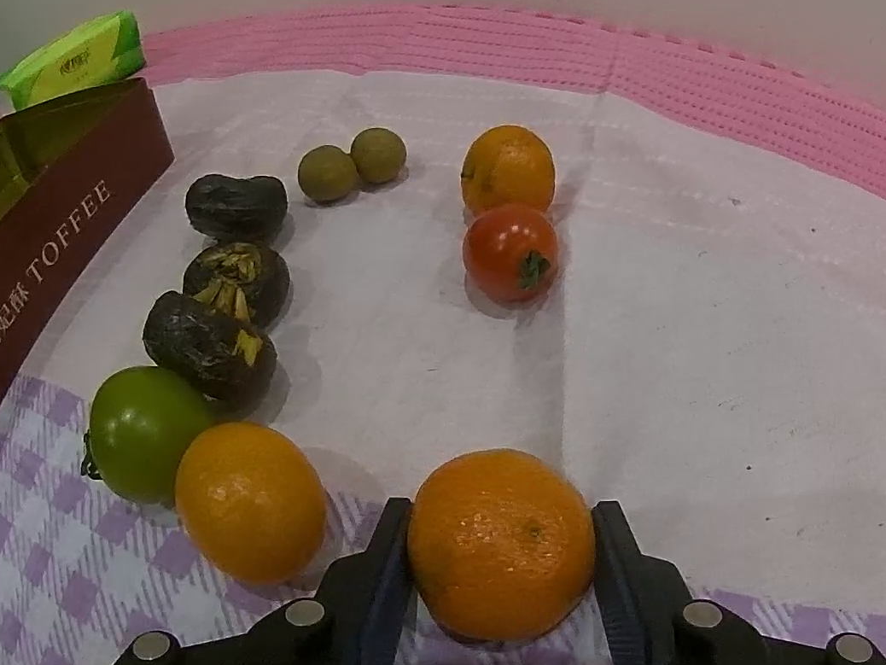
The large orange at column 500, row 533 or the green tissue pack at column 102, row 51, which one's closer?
large orange
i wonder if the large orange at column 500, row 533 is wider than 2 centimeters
Yep.
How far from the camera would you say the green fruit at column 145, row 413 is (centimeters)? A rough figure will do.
11
